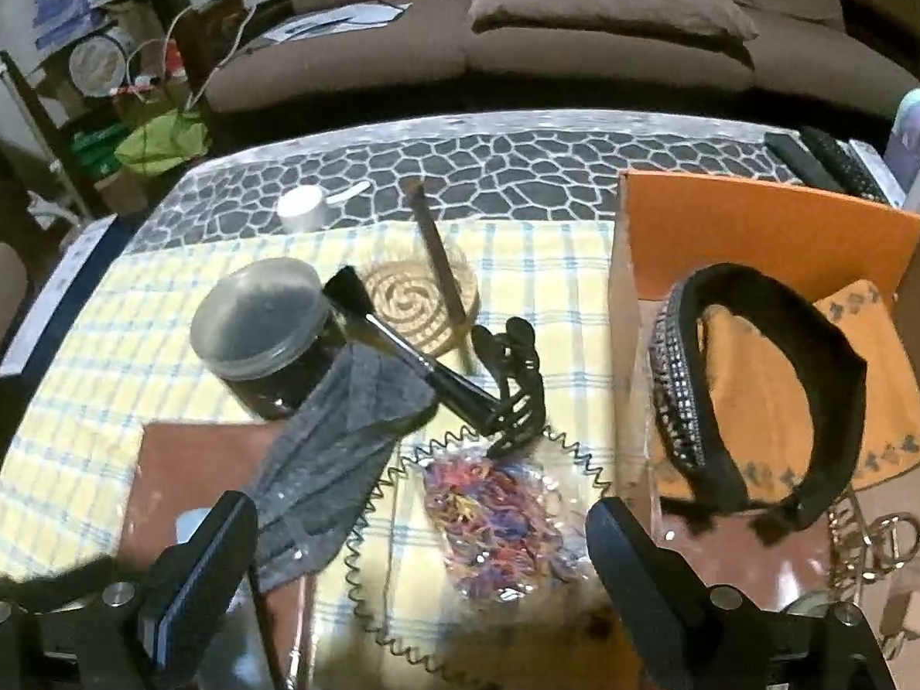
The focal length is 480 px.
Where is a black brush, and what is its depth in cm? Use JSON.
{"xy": [345, 291], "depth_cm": 25.0}
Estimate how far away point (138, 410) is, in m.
0.30
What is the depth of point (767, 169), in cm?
34.9
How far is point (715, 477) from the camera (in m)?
0.15
